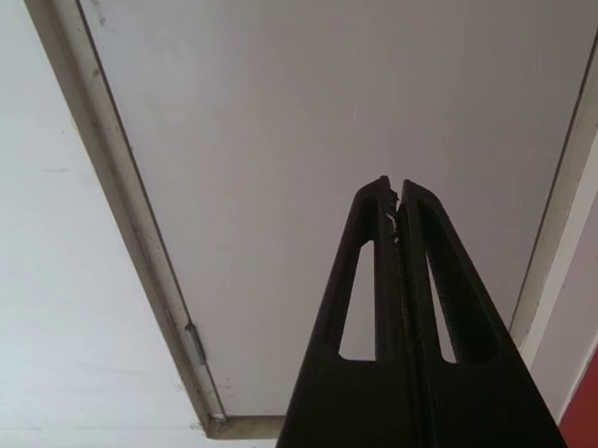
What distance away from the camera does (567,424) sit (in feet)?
2.978

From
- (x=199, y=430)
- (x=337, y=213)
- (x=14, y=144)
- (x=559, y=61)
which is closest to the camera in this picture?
(x=559, y=61)

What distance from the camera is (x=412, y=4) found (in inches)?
19.98

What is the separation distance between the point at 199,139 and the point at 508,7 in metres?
0.352

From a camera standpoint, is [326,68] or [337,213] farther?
[337,213]

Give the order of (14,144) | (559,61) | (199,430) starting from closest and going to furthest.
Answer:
(559,61)
(14,144)
(199,430)

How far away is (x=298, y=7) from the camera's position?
0.516m

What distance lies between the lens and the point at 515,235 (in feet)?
2.312

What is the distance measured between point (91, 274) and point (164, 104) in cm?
28.0

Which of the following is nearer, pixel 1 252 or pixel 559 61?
pixel 559 61

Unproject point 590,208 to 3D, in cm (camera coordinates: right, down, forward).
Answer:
(34.8, -1.9, 62.2)

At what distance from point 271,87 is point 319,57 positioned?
0.061 metres

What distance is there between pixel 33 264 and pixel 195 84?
34.9 centimetres

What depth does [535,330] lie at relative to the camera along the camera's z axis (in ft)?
2.661

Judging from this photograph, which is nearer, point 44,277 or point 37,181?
point 37,181

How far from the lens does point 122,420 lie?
1036mm

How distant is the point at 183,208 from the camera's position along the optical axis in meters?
0.699

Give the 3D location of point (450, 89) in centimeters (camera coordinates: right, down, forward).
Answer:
(16.1, -14.3, 56.5)

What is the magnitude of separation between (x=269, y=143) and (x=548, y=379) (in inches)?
24.06

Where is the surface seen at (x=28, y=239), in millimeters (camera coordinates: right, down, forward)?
(-335, 18, 709)

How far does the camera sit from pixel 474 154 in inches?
24.41

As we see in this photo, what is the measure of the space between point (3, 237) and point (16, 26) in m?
0.296

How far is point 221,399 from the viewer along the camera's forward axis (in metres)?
1.026
